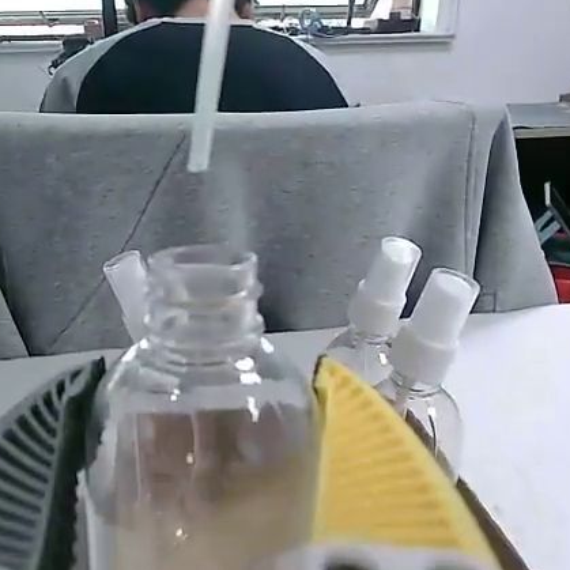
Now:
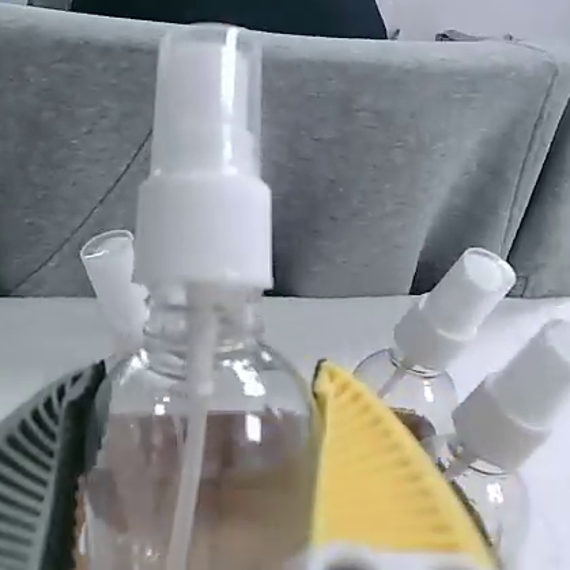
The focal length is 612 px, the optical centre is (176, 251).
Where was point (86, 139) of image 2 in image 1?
[98, 210]
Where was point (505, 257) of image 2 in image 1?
[471, 276]
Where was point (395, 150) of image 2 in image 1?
[352, 193]
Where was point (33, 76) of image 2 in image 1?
[53, 165]
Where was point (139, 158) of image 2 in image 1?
[143, 221]
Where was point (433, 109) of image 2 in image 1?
[377, 157]
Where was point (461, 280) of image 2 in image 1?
[384, 262]
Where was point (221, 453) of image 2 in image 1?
moved
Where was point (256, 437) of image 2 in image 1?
moved
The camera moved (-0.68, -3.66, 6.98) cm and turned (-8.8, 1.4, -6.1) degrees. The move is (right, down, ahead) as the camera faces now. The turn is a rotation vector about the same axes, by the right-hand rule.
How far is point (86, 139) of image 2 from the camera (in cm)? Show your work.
In image 1: (98, 210)
Lens distortion: small
With the camera's turn undone = (98, 210) rotated by (8.8, -1.4, 6.1) degrees = (91, 105)
Disparity in y = 105 − 139 = -34 px
Pixels from centre = 105 − 251 = -146 px
Depth = (focal length × move down − pixels from centre × move ahead) ÷ disparity = (612 × (-3.66) − (-146) × 6.98) ÷ (-34) = (-2239.92 − (-1019.08)) ÷ (-34) = -1220.84 ÷ (-34) = 35.9 cm
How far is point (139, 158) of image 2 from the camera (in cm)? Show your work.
In image 1: (143, 221)
Lens distortion: small
With the camera's turn undone = (143, 221) rotated by (8.8, -1.4, 6.1) degrees = (136, 121)
Disparity in y = 121 − 158 = -37 px
Pixels from centre = 121 − 251 = -130 px
Depth = (focal length × move down − pixels from centre × move ahead) ÷ disparity = (612 × (-3.66) − (-130) × 6.98) ÷ (-37) = (-2239.92 − (-907.4)) ÷ (-37) = -1332.52 ÷ (-37) = 36.0 cm
